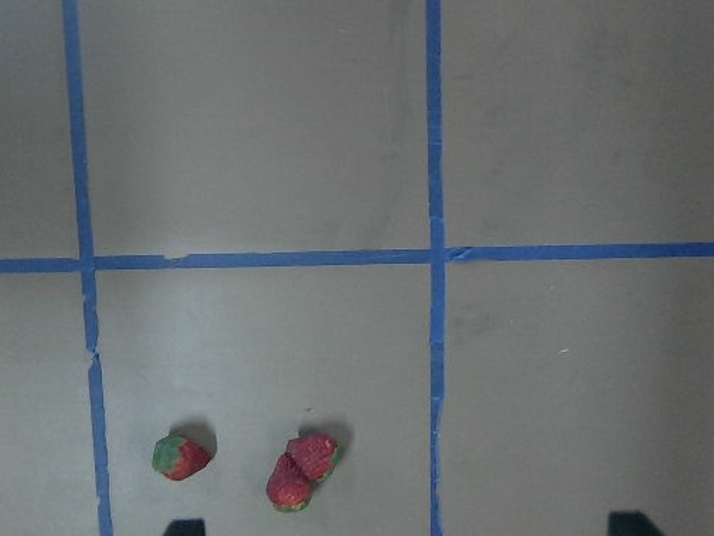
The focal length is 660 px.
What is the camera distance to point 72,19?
0.444 meters

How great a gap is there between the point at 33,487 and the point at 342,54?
0.379 metres

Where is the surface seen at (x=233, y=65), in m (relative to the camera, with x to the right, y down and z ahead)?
(-0.083, -0.136, 0.448)

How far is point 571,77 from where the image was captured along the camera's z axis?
1.474 ft

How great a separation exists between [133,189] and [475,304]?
0.820 feet

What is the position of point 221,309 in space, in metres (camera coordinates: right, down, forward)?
(-0.095, 0.030, 0.463)

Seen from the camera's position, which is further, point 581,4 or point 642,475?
point 642,475

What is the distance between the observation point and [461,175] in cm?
45.5

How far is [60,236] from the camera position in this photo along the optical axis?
0.457 metres

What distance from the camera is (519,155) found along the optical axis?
454 millimetres

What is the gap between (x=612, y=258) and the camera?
46.1 cm

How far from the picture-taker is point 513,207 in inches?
18.00

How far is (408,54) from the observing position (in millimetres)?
447

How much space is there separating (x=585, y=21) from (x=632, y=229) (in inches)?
5.63

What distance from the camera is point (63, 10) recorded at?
44.4 centimetres

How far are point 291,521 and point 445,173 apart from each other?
0.275m

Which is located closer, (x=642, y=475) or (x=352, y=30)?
(x=352, y=30)

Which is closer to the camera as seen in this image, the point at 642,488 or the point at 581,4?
the point at 581,4

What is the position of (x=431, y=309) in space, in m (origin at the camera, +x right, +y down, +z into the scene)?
(0.052, 0.030, 0.463)

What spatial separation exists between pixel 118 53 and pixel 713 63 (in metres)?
0.400

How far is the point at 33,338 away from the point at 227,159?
0.188 m
